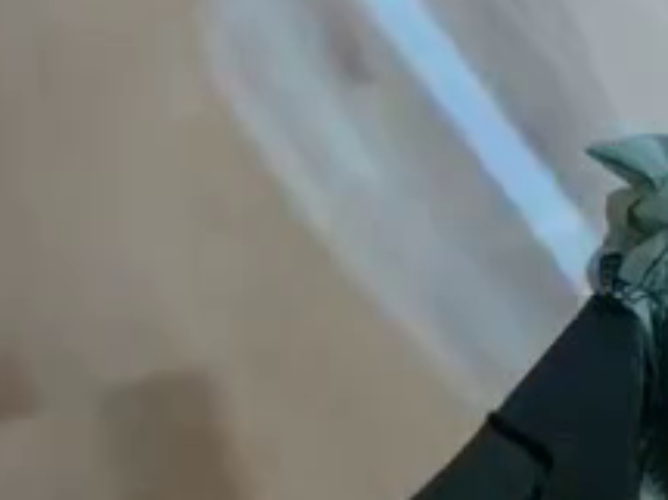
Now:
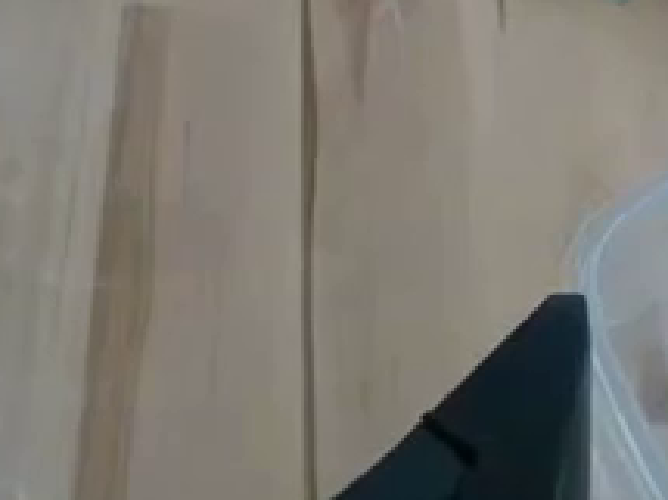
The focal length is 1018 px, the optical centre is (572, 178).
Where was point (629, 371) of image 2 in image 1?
[315, 24]
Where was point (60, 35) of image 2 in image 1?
out of view
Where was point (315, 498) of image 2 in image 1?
out of view
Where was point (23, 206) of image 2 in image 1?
out of view
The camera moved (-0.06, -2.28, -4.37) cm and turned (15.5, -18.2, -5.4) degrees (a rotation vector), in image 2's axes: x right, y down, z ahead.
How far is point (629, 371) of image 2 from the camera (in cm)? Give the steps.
Match in image 1: (315, 24)
Lens distortion: small
Corrected for the turn = (315, 24) rotated by (-15.5, 18.2, 5.4) degrees = (648, 296)
Parallax in y = 296 - 371 = -75 px
Pixels from centre = 296 - 178 = 118 px
Depth = (focal length × move down - pixels from centre × move ahead) / parallax = (1018 × (-2.28) - 118 × (-4.37)) / (-75) = (-2321.04 - (-515.66)) / (-75) = -1805.38 / (-75) = 24.1 cm
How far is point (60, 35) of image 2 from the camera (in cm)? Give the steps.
Match in image 1: out of view, so can't triangulate
Depth by eye ≈ 24.1 cm
